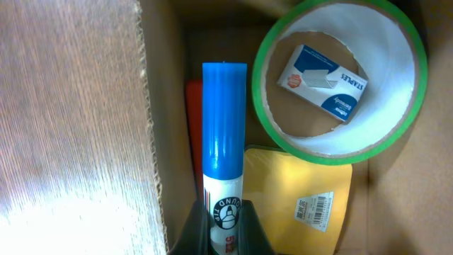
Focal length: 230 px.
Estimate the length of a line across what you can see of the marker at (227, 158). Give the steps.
Physical size ≈ 1.4 cm
Edges: (202, 158), (243, 158)
Apparent size = 243 - 202 = 41 px
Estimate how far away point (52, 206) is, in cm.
18.7
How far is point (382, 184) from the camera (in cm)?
16.2
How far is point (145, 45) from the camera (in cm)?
7.2
